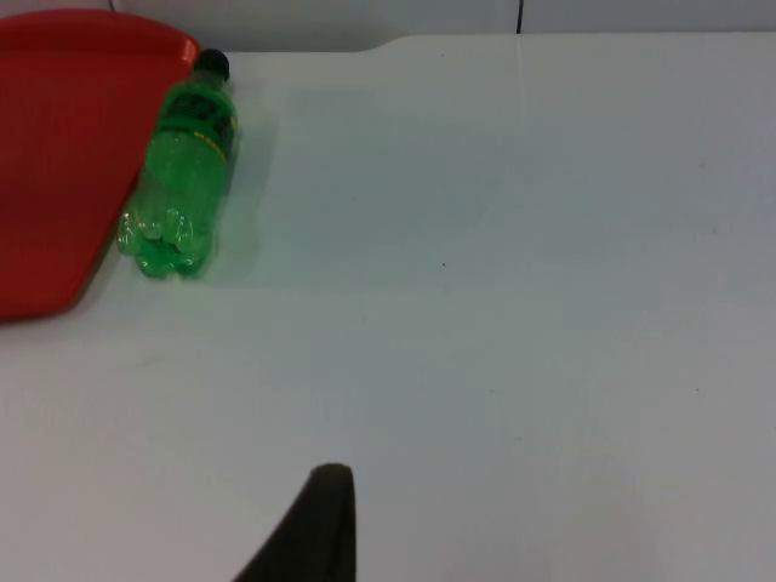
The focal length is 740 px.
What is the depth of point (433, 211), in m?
0.572
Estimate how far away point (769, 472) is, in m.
0.421
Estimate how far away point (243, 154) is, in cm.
62.5
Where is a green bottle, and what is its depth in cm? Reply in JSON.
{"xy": [171, 212], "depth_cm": 50.9}
